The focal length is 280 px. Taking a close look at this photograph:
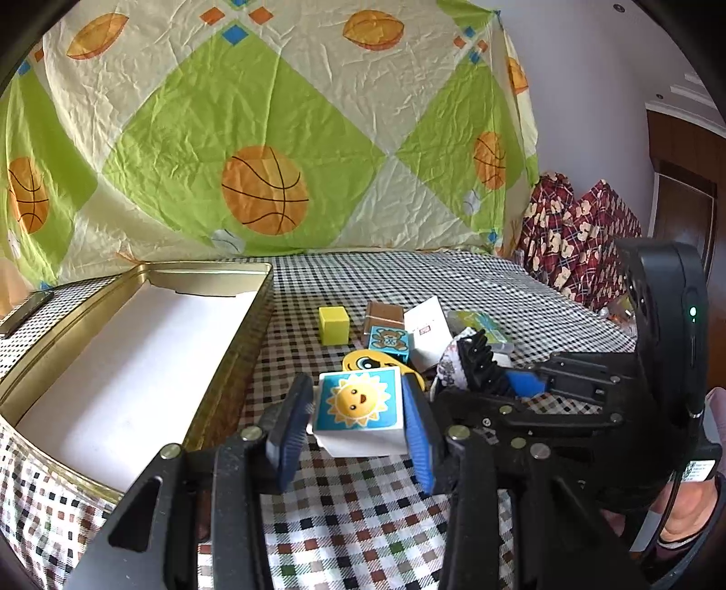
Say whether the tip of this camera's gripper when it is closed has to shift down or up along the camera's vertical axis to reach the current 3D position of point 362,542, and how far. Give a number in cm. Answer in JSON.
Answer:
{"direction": "down", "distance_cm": 8.1}

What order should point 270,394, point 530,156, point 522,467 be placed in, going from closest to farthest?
point 522,467 → point 270,394 → point 530,156

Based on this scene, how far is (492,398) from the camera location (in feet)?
0.437

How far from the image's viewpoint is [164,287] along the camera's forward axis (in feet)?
1.016

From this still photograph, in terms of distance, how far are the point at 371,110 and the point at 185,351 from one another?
0.505 m

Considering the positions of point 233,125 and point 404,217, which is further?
point 404,217

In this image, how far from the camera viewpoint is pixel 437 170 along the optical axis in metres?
0.542

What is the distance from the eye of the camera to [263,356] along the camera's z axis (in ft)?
0.786

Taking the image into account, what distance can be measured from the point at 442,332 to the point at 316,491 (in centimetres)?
15.3

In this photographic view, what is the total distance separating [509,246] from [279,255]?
676mm

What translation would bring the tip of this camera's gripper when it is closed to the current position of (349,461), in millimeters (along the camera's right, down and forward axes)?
(-3, 57, 20)

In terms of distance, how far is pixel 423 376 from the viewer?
233 millimetres

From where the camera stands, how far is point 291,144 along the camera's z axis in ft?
1.333

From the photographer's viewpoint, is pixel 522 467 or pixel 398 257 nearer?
pixel 522 467

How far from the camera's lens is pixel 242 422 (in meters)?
0.168

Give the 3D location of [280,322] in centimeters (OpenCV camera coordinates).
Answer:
(-8.1, 1.3, 29.7)

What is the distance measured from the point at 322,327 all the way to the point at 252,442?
18.7 cm

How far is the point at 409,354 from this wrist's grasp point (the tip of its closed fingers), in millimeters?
94

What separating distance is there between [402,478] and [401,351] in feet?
0.320

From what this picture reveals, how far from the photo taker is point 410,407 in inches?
3.77

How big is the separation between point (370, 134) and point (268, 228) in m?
0.263

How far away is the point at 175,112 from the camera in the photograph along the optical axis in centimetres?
29.0

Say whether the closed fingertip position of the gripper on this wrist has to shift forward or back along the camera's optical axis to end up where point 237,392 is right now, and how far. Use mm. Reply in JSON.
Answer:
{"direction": "forward", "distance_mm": 41}

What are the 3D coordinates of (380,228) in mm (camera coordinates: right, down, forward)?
(54, -169, 554)

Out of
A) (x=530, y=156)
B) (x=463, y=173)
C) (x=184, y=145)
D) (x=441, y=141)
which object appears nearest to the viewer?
(x=184, y=145)

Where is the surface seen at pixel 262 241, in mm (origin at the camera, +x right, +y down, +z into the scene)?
(-169, -125, 475)
